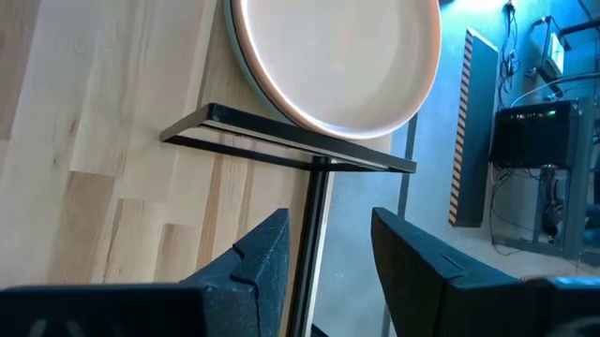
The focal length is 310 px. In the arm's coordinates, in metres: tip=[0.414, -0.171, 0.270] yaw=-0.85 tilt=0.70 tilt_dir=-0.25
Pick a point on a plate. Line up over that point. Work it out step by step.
Plate: pixel (338, 56)
Spot straight below the gripper: (173, 188)
Offset right in the image ~ 0.090 m
Offset up in the image ~ 0.111 m
Image right, in the arm's axes = (cos(yaw), sin(yaw)) = (cos(-0.85), sin(-0.85)) = (0.660, -0.751)
Image up, in the arm's axes = (-sin(yaw), cos(yaw)) = (0.751, 0.660)
Move = offset right * image right + offset up * image up = 0.090 * (0.660, -0.751) + 0.111 * (0.751, 0.660) = (0.143, 0.006) m
Goal = tip + move = (0.414, -0.171) + (0.143, 0.006) = (0.557, -0.165) m
Distance to move = sqrt(0.143**2 + 0.006**2) = 0.143 m
Lined up to begin with (within 0.02 m)? 0.143 >= 0.02, so no
